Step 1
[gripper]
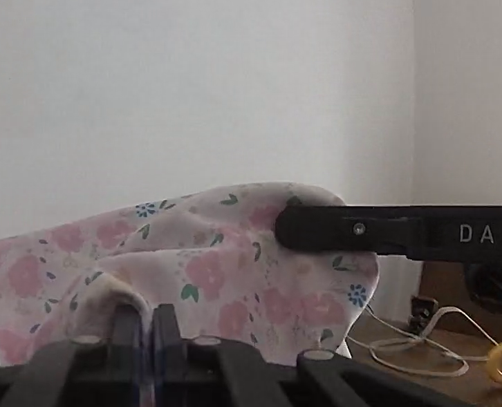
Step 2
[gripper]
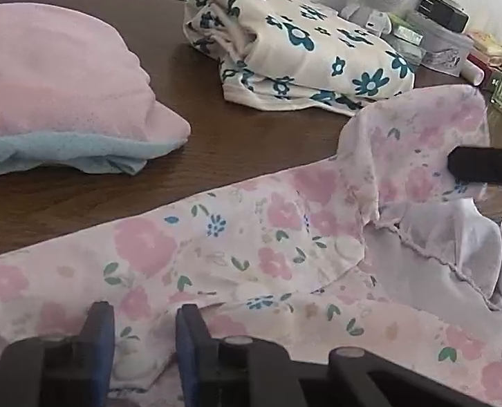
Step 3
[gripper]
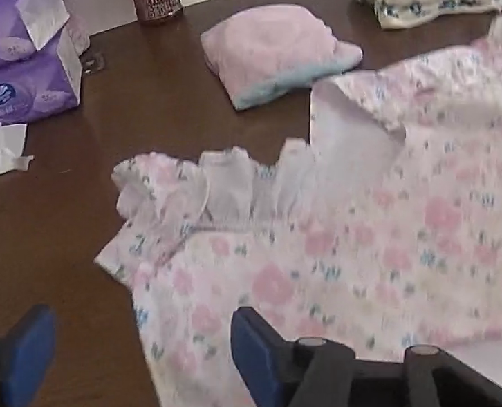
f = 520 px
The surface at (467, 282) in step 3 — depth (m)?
0.271
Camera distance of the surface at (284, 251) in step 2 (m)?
0.219
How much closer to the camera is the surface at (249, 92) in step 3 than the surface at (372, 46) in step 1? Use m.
1.061
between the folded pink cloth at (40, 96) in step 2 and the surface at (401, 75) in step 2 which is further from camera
surface at (401, 75) in step 2
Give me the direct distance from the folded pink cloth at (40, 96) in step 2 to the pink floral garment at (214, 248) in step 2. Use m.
0.105
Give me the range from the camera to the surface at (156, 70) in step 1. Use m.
0.852
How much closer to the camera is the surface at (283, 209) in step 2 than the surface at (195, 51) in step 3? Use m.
0.316
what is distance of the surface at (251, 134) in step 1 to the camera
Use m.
1.067
